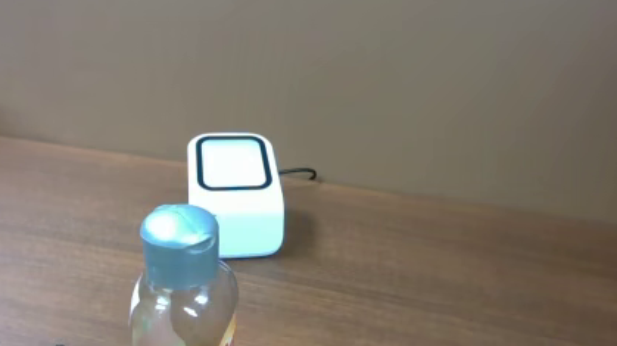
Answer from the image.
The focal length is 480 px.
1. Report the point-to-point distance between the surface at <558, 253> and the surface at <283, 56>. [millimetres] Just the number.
388
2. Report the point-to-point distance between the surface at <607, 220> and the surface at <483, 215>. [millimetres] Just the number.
158
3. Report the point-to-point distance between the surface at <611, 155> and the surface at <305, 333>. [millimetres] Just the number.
431
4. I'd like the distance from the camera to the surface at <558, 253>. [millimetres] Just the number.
510
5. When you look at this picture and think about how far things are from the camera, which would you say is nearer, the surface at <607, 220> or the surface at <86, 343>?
surface at <86, 343>
